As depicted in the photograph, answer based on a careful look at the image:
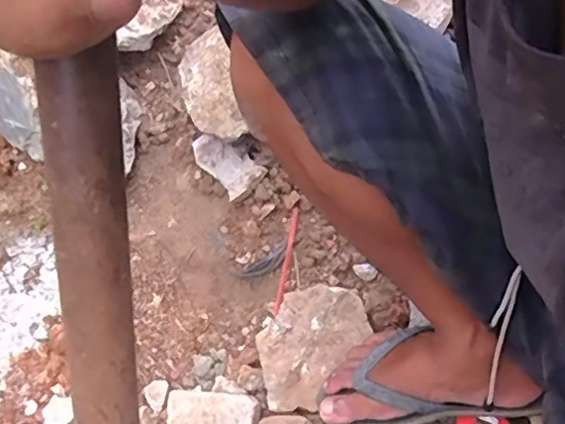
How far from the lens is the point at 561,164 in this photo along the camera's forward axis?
23.6cm

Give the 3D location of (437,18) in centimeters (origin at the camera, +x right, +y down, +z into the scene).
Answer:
(20.0, -24.8, 75.1)

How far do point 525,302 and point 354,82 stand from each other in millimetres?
227

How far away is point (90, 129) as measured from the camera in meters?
0.158

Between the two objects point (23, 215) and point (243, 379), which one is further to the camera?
point (23, 215)

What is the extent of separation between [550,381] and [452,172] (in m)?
0.172

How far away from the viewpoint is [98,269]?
0.568ft

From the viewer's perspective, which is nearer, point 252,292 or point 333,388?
point 333,388

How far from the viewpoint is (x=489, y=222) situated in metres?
0.478

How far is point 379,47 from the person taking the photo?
17.72 inches

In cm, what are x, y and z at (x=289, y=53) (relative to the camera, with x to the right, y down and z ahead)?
(0.5, -11.7, 43.5)

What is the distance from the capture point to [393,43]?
455 millimetres

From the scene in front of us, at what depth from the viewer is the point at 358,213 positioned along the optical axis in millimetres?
515

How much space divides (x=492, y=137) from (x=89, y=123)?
259 mm

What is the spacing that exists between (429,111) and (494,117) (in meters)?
0.132

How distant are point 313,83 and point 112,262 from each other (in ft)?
0.951

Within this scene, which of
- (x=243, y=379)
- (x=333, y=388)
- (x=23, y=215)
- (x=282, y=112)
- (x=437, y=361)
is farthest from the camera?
(x=23, y=215)

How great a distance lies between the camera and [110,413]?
194 millimetres

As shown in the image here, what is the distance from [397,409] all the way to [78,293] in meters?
0.508

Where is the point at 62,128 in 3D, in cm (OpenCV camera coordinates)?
(-5.9, -2.2, 15.7)

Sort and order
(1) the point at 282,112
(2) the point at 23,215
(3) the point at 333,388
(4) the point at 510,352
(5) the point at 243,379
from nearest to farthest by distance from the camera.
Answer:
(1) the point at 282,112, (4) the point at 510,352, (3) the point at 333,388, (5) the point at 243,379, (2) the point at 23,215

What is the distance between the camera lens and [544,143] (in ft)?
0.782
